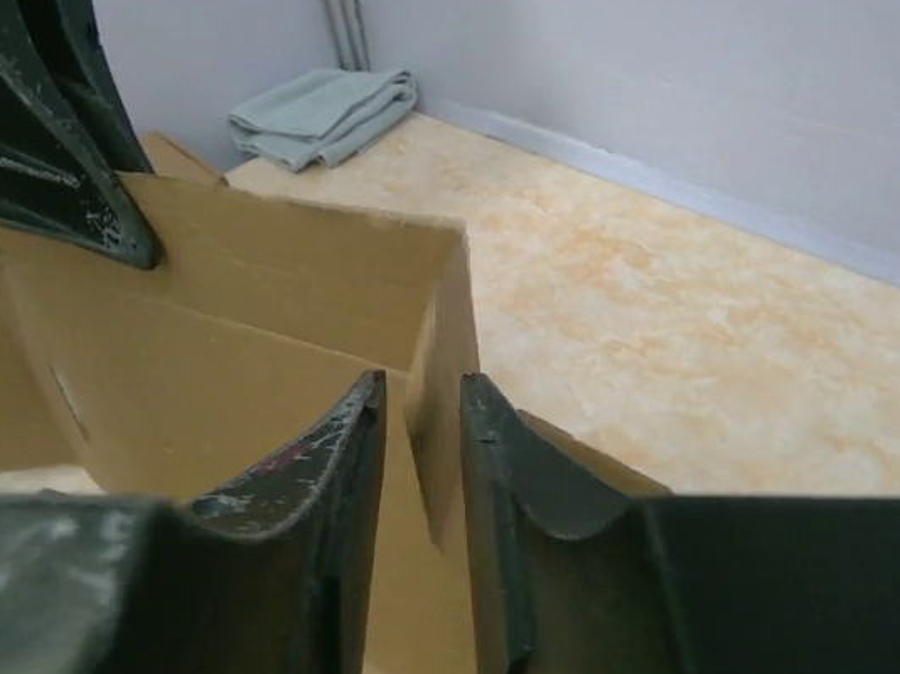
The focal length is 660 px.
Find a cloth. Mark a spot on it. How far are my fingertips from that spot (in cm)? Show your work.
Where the fingertips would meet: pixel (416, 396), depth ≈ 14.9 cm
Cloth: pixel (322, 117), depth ≈ 76.0 cm
Forward = object depth - fingertip depth = 76.0 - 14.9 = 61.1 cm
Right of the fingertips ≈ -12.3 cm
Down from the fingertips ≈ -23.9 cm
Distance = √(forward² + right² + down²) = √(61.1² + (-12.3)² + (-23.9)²) = 66.8 cm
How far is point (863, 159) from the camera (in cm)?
47.8
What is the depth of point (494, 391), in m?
0.132
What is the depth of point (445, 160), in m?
0.710
